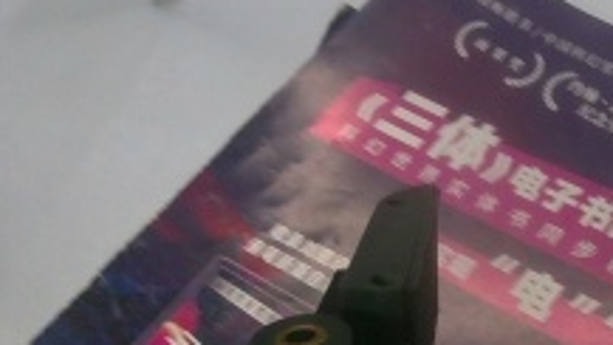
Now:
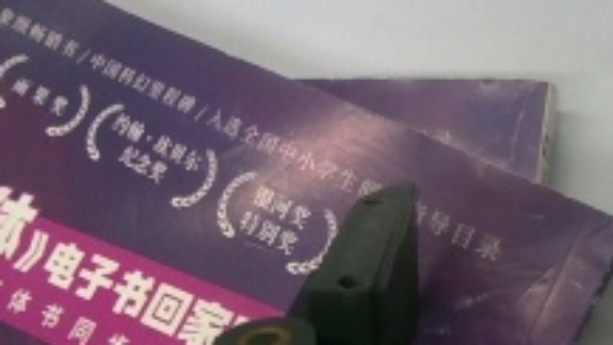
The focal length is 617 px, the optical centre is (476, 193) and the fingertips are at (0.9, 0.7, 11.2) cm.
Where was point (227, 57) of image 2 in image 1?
out of view
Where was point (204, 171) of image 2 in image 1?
out of view
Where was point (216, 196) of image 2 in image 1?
out of view
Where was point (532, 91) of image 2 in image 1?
out of view
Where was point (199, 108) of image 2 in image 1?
out of view
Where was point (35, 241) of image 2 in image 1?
[499, 161]
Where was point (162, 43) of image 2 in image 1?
[611, 35]
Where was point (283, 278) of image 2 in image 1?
out of view
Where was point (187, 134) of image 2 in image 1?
out of view
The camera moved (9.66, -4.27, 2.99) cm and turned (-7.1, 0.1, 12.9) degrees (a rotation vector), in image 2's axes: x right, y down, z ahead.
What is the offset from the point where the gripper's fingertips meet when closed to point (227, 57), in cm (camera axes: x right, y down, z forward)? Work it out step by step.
Match in image 1: out of view, so can't triangulate
Estimated depth ≈ 13.6 cm
Right of the camera = (x - centre x) · depth / focal length = (227 - 476) · 13.6 / 617 = -5.5 cm
Down from the camera = (y - centre y) · depth / focal length = (57 - 193) · 13.6 / 617 = -3.0 cm
Offset = (right, down, depth) - fingertips = (-5.5, -3.0, 13.6) - (0.9, 0.7, 11.2) = (-6.4, -3.7, 2.4) cm
Would the fingertips close on that exact spot? no
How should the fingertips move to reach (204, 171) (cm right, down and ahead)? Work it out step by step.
Match in image 1: out of view, so can't triangulate
Estimated depth ≈ 12.9 cm
Right of the camera = (x - centre x) · depth / focal length = (204 - 476) · 12.9 / 617 = -5.7 cm
Down from the camera = (y - centre y) · depth / focal length = (171 - 193) · 12.9 / 617 = -0.5 cm
Offset = (right, down, depth) - fingertips = (-5.7, -0.5, 12.9) - (0.9, 0.7, 11.2) = (-6.6, -1.2, 1.7) cm
Would the fingertips close on that exact spot? no
